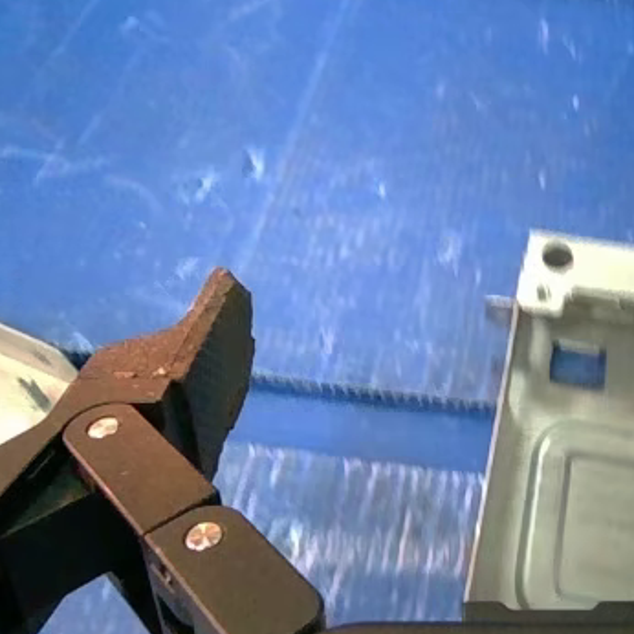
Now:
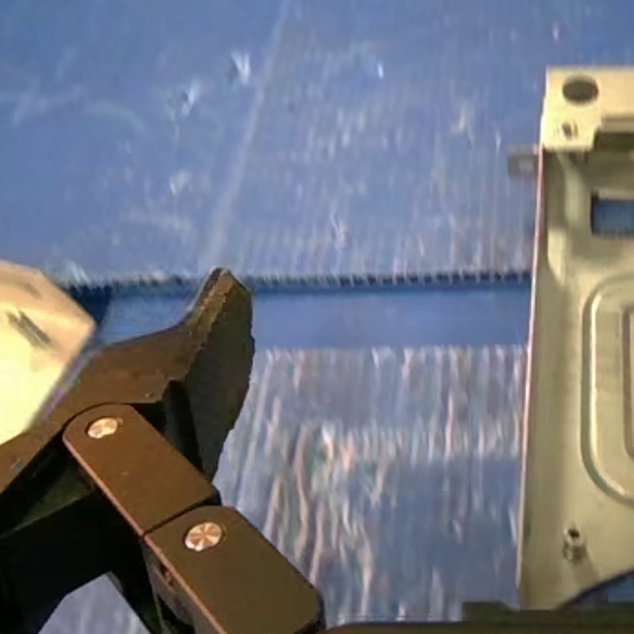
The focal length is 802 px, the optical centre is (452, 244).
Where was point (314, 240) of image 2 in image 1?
[303, 346]
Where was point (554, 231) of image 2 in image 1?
[517, 371]
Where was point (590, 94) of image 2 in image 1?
[565, 262]
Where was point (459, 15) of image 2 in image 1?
[458, 146]
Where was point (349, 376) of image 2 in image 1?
[320, 480]
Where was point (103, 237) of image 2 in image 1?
[110, 310]
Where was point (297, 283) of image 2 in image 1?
[284, 384]
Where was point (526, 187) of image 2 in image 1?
[498, 329]
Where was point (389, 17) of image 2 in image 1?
[395, 137]
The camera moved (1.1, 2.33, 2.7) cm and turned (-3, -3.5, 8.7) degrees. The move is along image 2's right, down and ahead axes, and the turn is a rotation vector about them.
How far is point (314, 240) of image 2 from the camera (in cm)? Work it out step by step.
Same point in image 1: (303, 346)
Lens distortion: small
With the camera's turn undone = (303, 346) rotated by (3, 3.5, -8.7) degrees = (367, 320)
Shift in y = 320 - 240 = 80 px
Pixels from centre = 320 - 244 = 76 px
Depth = (focal length × move down - pixels from centre × move ahead) / shift = (802 × 2.33 - 76 × 2.7) / 80 = (1868.66 - 205.2) / 80 = 1663.46 / 80 = 20.8 cm
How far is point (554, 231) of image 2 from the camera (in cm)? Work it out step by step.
Same point in image 1: (517, 371)
Lens distortion: small
With the camera's turn undone = (517, 371) rotated by (3, 3.5, -8.7) degrees = (581, 314)
Shift in y = 314 - 231 = 83 px
Pixels from centre = 314 - 244 = 70 px
Depth = (focal length × move down - pixels from centre × move ahead) / shift = (802 × 2.33 - 70 × 2.7) / 83 = (1868.66 - 189) / 83 = 1679.66 / 83 = 20.2 cm
